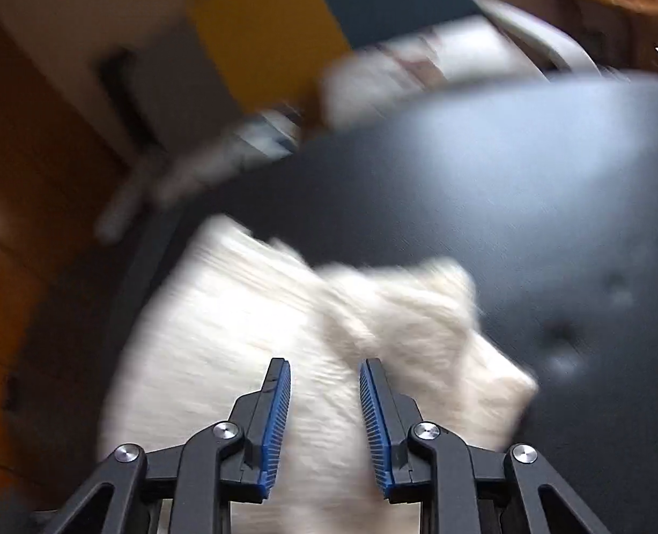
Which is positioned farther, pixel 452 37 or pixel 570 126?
pixel 452 37

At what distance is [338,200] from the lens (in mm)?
392

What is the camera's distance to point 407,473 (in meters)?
0.068

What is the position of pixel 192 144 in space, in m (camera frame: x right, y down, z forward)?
(-0.506, -0.462, 1.112)

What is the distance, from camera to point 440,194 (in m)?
0.323

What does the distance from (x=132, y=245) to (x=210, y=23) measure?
76.9 centimetres

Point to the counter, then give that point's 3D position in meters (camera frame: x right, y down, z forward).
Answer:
[537, 183], at (0.204, -0.083, 0.274)

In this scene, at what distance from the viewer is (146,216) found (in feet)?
2.252

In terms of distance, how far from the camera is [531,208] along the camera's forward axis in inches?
10.36

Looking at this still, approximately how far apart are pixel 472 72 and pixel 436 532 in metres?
0.850

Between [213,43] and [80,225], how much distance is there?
964 mm

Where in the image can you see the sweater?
(281,333)

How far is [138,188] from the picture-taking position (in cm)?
100.8

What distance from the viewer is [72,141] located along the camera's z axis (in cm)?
116.3

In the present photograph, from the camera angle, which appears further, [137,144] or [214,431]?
[137,144]

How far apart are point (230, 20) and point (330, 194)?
86.5 centimetres

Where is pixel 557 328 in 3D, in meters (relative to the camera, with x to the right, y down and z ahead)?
(0.165, 0.042, 0.197)

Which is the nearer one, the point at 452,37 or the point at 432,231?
the point at 432,231

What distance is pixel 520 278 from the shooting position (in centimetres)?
23.3
